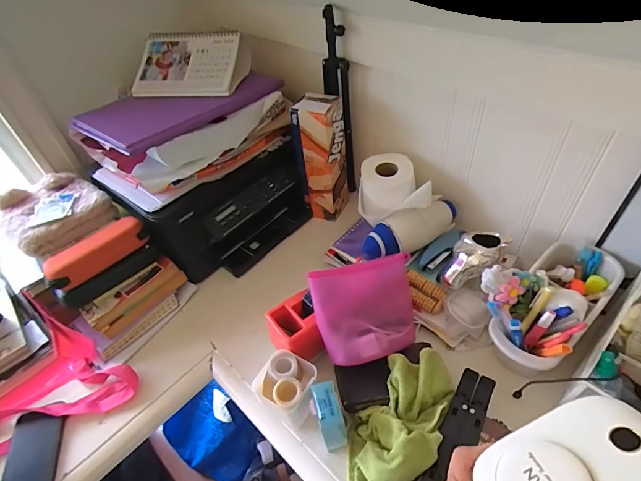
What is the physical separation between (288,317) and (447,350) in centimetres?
27.8

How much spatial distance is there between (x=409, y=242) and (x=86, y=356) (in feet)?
2.084

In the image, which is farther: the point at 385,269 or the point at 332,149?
the point at 332,149

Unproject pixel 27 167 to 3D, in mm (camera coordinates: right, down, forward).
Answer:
(-716, -179, 901)

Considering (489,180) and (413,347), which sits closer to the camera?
(413,347)

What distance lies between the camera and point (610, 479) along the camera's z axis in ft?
0.707

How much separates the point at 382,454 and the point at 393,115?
1.977 feet

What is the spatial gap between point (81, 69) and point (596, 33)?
1.055 m

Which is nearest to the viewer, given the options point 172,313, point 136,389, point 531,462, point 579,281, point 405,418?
point 531,462

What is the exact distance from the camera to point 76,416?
2.000ft

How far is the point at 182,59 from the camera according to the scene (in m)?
0.782

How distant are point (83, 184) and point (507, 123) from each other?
808mm

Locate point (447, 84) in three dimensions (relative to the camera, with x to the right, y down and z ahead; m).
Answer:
(0.214, -0.263, 0.621)

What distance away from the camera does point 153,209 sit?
66.2cm

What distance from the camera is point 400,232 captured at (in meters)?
0.682

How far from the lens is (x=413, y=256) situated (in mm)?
715

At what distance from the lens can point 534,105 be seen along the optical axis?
1.799 ft

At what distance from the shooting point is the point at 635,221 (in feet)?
1.898

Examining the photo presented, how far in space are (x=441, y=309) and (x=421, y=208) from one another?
0.613ft

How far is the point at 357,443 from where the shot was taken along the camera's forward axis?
0.540 meters

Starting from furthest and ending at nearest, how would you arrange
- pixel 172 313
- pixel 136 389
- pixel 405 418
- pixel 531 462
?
1. pixel 172 313
2. pixel 136 389
3. pixel 405 418
4. pixel 531 462

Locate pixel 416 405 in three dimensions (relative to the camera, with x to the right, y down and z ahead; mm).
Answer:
(134, 230, 514)

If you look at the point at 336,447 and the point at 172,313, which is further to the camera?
the point at 172,313
